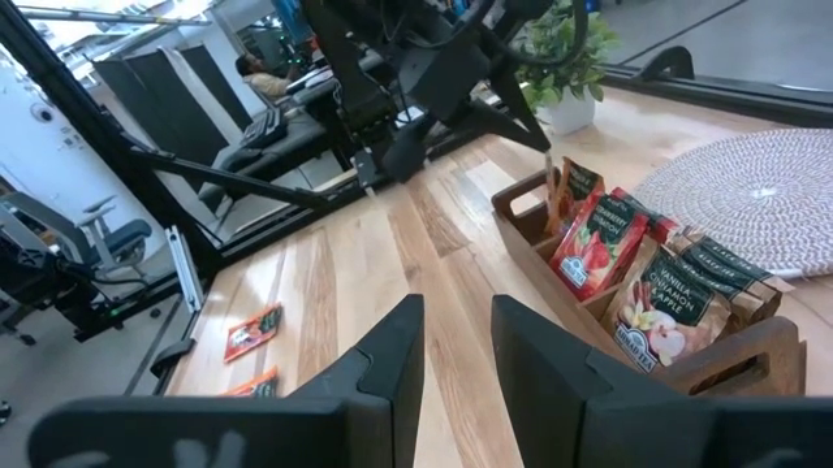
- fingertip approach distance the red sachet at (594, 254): 18 cm
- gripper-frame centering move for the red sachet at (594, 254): 11 cm to the right, 6 cm down
